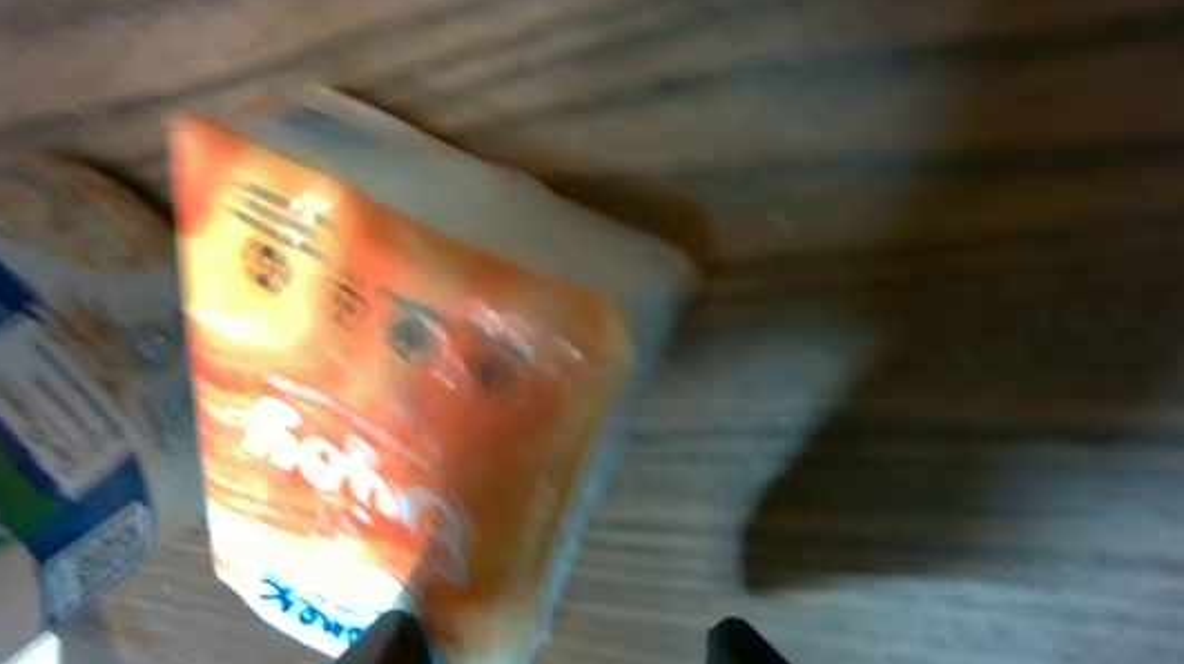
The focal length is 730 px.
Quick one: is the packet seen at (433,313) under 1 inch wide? No
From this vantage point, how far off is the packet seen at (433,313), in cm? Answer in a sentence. The range from the camera to the packet seen at (433,313) is 7.7 centimetres.
